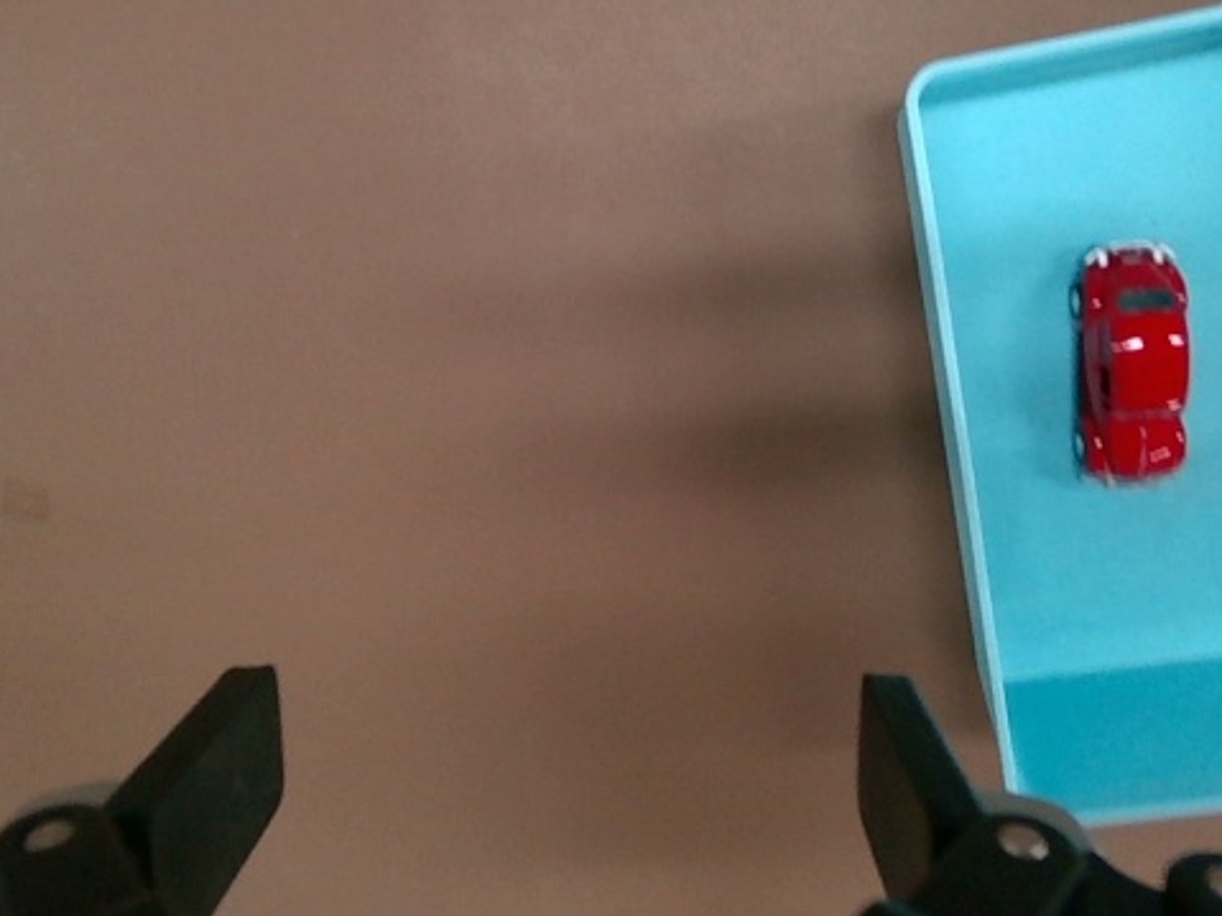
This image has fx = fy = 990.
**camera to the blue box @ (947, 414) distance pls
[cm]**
42.4 cm

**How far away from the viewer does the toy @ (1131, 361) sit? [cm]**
43.4 cm

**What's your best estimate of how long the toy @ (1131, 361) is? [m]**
0.108 m

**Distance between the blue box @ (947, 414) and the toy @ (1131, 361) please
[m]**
0.089 m

